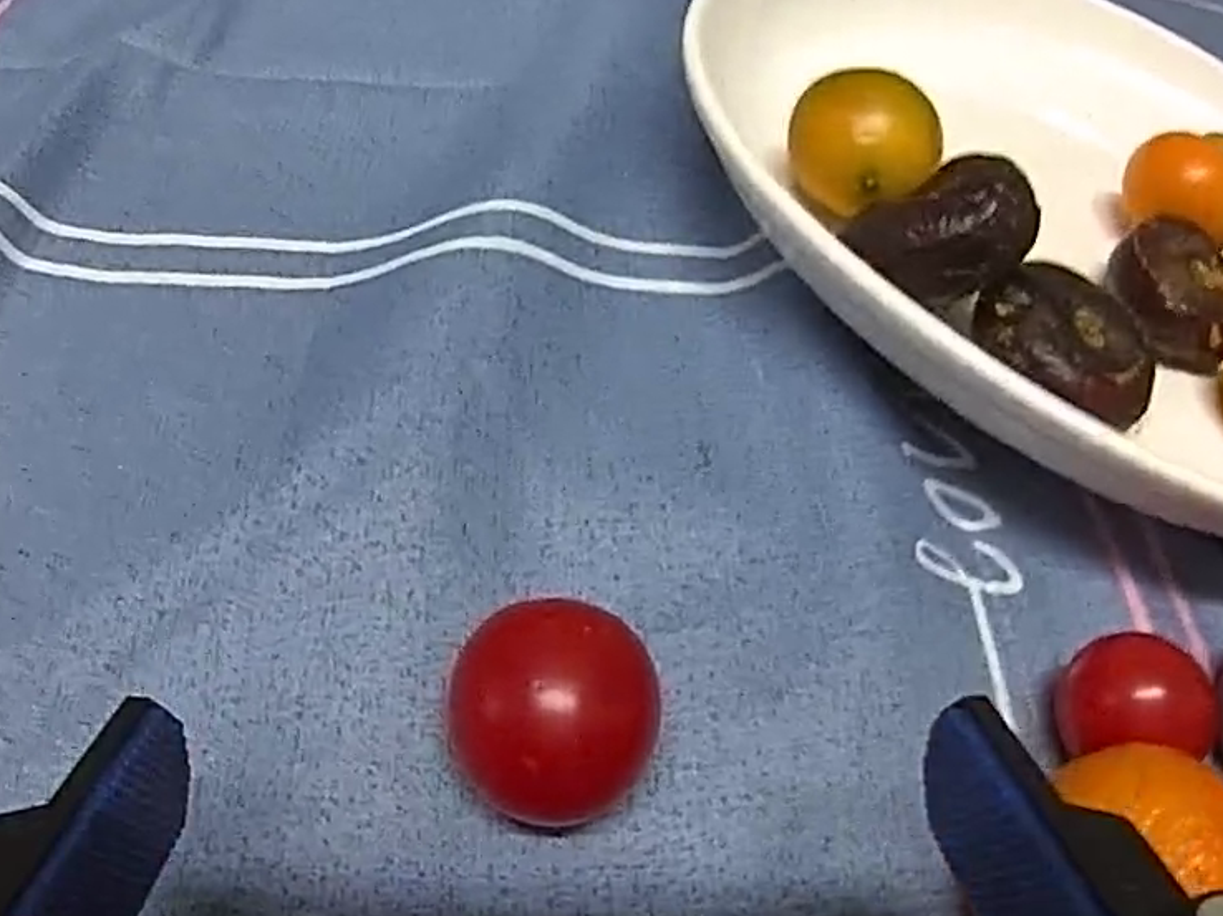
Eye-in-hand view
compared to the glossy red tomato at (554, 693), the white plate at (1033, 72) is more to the right in this shot.
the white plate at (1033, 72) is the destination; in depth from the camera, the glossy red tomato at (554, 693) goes farther
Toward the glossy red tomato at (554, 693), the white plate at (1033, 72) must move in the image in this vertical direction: down.
